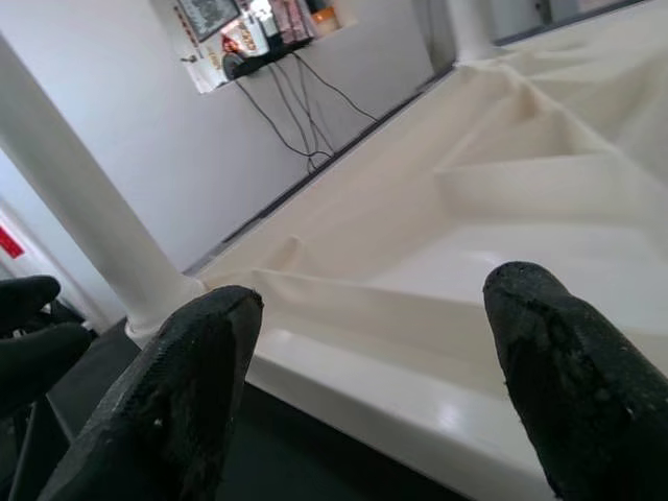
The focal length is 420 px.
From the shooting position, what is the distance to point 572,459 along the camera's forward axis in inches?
2.63

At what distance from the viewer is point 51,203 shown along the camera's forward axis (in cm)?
23.0

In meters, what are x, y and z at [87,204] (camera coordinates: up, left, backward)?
(0.022, 0.136, -0.233)

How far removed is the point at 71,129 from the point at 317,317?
0.568ft

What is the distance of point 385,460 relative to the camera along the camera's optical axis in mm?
147

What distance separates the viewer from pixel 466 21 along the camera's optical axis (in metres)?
0.419

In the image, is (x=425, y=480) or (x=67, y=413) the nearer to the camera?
(x=425, y=480)

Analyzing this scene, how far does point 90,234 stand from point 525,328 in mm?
236

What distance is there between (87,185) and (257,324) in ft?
0.619

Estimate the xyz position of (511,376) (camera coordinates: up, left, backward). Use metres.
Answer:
(-0.026, -0.035, -0.084)

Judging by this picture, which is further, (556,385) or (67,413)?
(67,413)

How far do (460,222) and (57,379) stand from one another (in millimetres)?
220

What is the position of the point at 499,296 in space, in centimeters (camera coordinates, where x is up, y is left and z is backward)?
(-1.1, -3.5, -8.8)

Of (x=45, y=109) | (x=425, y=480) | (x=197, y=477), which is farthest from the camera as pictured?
(x=45, y=109)

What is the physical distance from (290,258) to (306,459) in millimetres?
123

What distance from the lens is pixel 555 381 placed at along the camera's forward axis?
0.070 metres

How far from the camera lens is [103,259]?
0.800ft

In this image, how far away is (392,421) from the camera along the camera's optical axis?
13.5cm

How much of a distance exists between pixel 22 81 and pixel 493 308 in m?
0.252

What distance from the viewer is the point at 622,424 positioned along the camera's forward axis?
0.058 metres

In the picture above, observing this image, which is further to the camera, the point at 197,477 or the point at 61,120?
the point at 61,120

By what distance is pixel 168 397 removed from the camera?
0.209 ft

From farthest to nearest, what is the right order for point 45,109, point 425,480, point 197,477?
point 45,109, point 425,480, point 197,477
